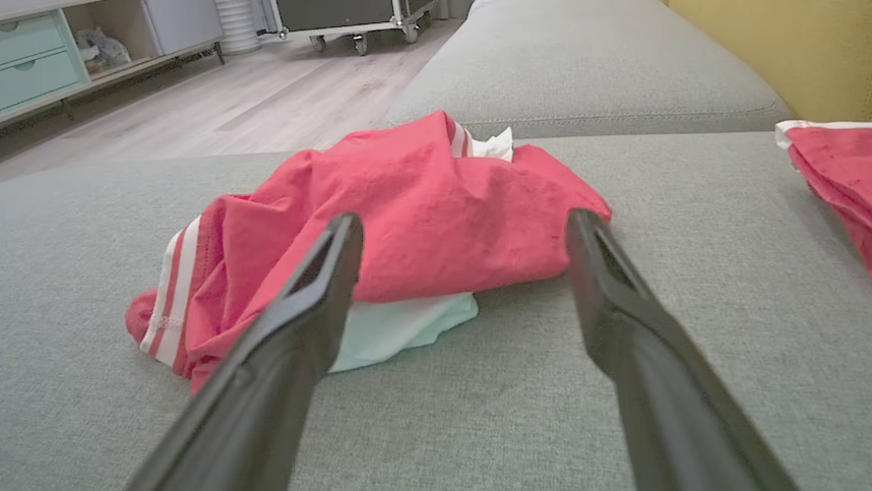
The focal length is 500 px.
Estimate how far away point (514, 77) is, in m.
0.719
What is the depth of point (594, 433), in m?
0.194
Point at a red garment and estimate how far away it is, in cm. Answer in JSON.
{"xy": [462, 216], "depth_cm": 22.9}
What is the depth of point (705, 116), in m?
0.602
